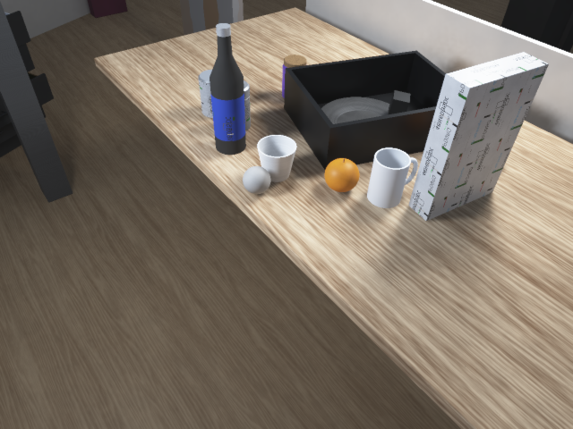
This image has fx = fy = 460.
how about the mug at pixel (389, 179), is it farther than 20 inches from the camera

Yes

how about the ball at pixel (256, 180), is it farther than 90 inches from the camera

No

how about the bottle at pixel (227, 96), is it farther than 70 inches from the camera

No

how about the box at pixel (474, 131), is it farther than 78 inches from the camera

No

how about the spot at pixel (243, 126), is it farther than 23 inches from the camera

Yes

how about the spot at pixel (475, 139), is it farther than 82 inches from the camera

No

Can you tell how far the spot at pixel (158, 206) is from the camera in inches?

88.2 inches

Along the viewing direction, how far away is the spot at pixel (284, 172) in inches?

41.4 inches

